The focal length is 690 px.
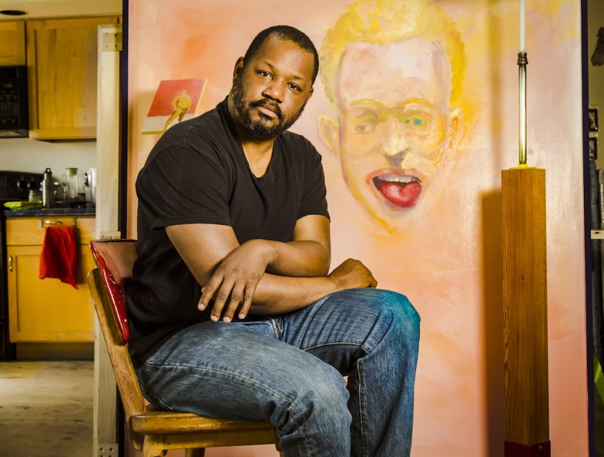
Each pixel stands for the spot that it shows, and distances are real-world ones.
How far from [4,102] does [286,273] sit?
3.97m

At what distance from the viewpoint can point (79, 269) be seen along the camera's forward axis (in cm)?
430

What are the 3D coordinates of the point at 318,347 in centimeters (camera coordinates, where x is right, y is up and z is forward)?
(3, -23, 132)

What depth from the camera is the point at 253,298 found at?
1.26 meters

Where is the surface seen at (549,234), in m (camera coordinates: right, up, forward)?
(0.73, -0.02, 2.03)

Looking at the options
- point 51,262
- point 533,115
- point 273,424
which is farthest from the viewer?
point 51,262

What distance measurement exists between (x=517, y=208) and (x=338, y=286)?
2.25 ft

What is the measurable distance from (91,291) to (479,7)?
143 centimetres

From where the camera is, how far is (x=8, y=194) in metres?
4.81

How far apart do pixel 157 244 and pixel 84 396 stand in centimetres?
229

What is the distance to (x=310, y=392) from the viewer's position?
109 centimetres

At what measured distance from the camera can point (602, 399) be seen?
2.71 m

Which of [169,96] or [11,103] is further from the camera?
[11,103]

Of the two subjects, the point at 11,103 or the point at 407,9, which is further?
the point at 11,103

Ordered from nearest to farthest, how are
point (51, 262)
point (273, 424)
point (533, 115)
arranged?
1. point (273, 424)
2. point (533, 115)
3. point (51, 262)

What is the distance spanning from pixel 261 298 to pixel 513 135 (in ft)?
3.65

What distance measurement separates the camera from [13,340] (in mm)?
4402

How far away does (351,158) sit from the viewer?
209cm

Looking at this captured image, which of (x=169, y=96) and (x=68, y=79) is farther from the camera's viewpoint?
(x=68, y=79)

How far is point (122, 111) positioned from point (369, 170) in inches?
31.3

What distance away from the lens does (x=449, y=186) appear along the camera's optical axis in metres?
2.06

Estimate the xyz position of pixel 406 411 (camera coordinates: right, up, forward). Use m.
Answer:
(0.19, -0.34, 1.27)

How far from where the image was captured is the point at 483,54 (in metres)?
2.05
